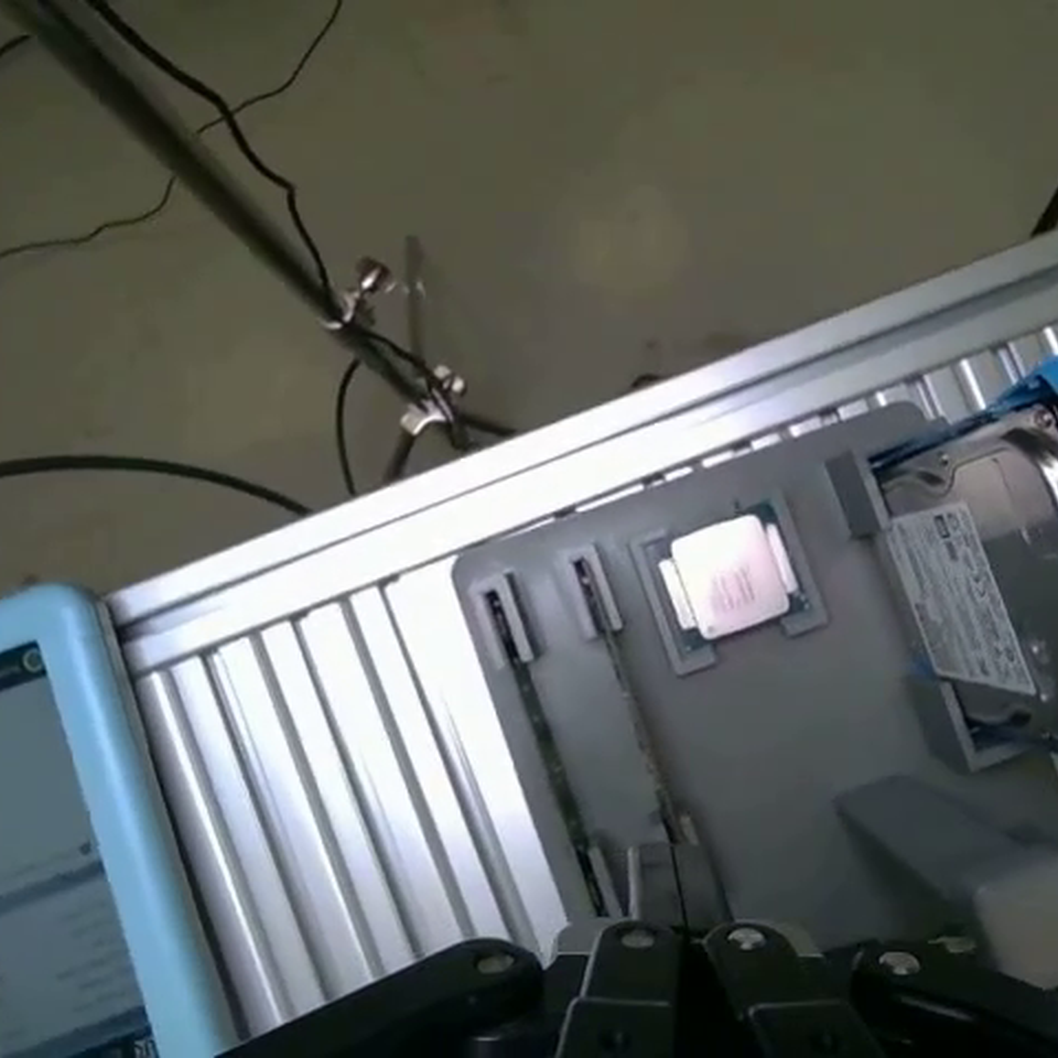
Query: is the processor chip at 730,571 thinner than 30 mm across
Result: No
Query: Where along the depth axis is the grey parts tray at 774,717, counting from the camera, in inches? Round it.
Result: The depth is 14 in.
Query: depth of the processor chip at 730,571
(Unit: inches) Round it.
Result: 14 in from the camera.
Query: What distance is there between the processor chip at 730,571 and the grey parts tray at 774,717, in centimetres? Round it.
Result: roughly 6 cm
